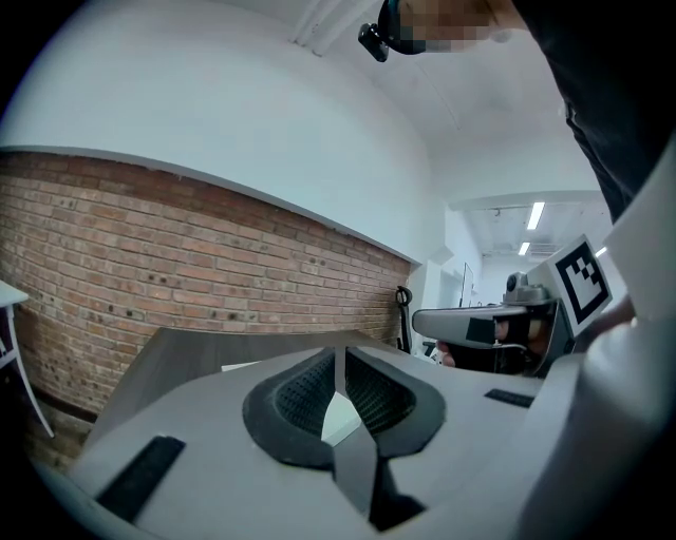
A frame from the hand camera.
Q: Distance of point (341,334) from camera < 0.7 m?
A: No
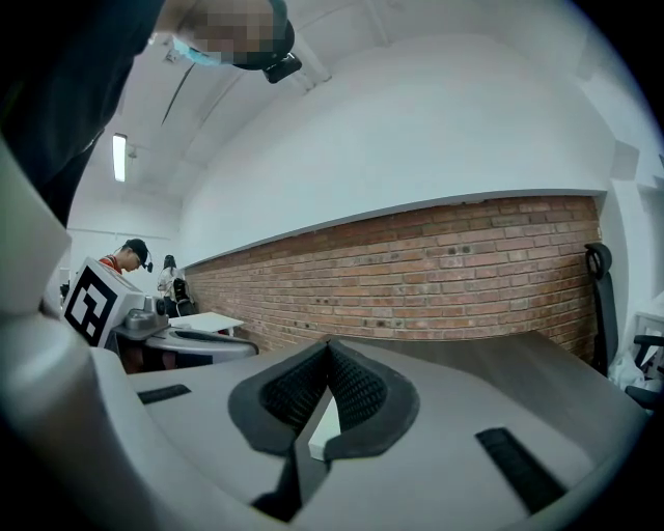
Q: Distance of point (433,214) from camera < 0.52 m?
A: No
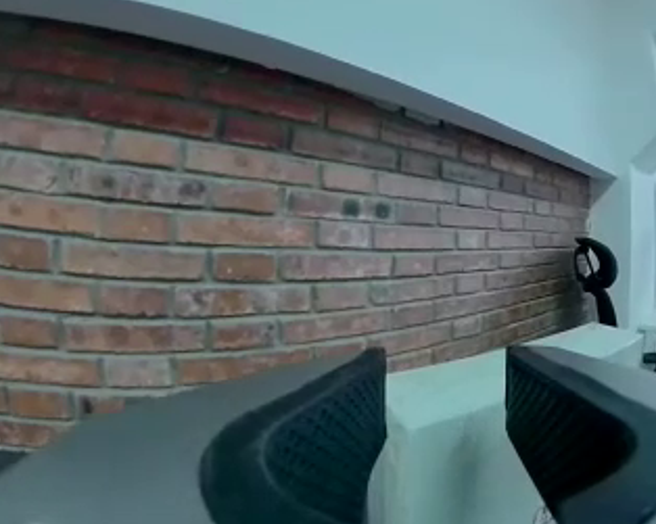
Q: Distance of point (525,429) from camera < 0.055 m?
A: No
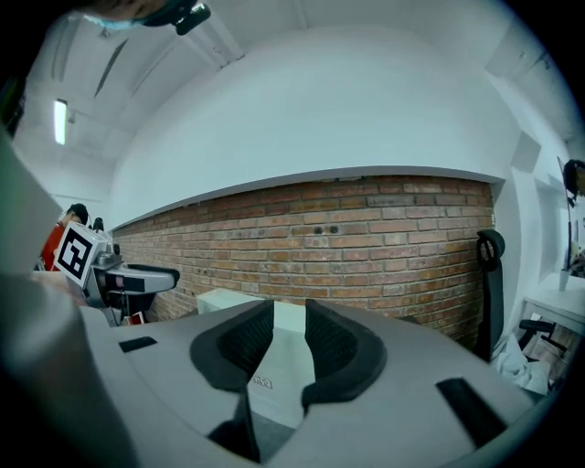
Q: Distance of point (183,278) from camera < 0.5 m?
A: No
